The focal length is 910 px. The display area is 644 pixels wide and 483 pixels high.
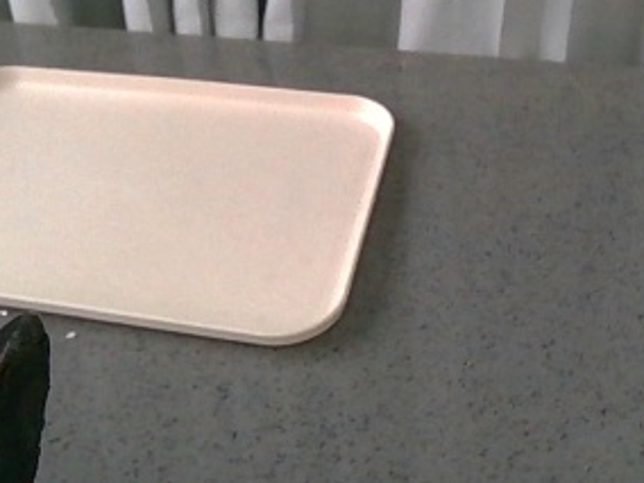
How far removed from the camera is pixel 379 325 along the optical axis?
449mm

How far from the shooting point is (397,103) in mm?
617

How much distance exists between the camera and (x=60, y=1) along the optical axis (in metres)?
0.73

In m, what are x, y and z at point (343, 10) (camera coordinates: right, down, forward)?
(0.017, -0.179, 0.685)

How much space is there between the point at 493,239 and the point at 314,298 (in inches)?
4.30

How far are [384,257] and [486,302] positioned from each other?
0.06 meters

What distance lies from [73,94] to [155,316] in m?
0.25

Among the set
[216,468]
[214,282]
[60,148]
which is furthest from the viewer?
[60,148]

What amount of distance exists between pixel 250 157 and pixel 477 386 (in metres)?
0.22

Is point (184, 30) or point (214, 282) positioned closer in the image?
point (214, 282)

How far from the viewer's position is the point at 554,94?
2.052 ft

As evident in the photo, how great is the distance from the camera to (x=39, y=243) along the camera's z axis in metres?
0.50

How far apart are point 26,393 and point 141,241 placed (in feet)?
1.36

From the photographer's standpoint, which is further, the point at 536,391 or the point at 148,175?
the point at 148,175

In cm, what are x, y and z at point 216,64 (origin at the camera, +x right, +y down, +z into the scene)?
(-7.9, -13.2, 66.8)

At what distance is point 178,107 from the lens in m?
0.62

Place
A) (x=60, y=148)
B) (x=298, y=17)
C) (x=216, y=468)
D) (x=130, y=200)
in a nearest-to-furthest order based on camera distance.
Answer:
1. (x=216, y=468)
2. (x=130, y=200)
3. (x=60, y=148)
4. (x=298, y=17)

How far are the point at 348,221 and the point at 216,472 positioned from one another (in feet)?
0.58

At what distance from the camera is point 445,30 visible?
0.66m

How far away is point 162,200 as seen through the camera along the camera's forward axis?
20.88 inches

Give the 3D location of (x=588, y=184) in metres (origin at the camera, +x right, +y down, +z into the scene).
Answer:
(0.160, -0.034, 0.537)

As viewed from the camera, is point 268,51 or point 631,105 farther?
point 268,51

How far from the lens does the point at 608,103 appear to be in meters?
0.62
